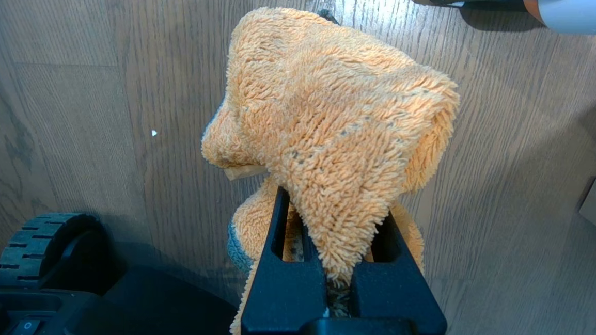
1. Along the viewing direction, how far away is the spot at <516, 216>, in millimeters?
464 mm
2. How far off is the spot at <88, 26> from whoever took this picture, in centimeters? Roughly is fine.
38 cm
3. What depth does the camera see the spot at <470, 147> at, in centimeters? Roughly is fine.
42 cm
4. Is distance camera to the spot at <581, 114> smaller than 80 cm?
Yes
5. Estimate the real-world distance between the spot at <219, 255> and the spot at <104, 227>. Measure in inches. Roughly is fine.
7 in
